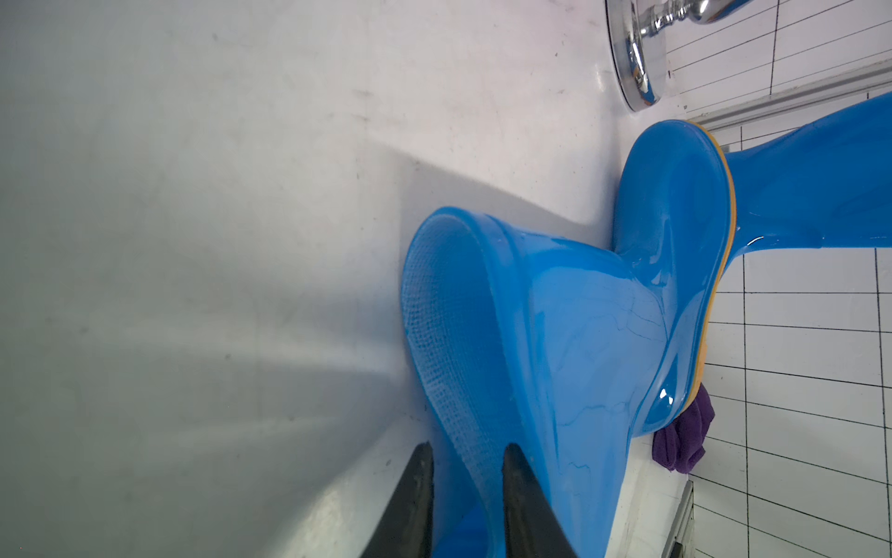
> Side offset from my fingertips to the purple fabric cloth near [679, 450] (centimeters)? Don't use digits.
Right twenty-eight centimetres.
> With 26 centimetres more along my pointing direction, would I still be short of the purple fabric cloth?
No.
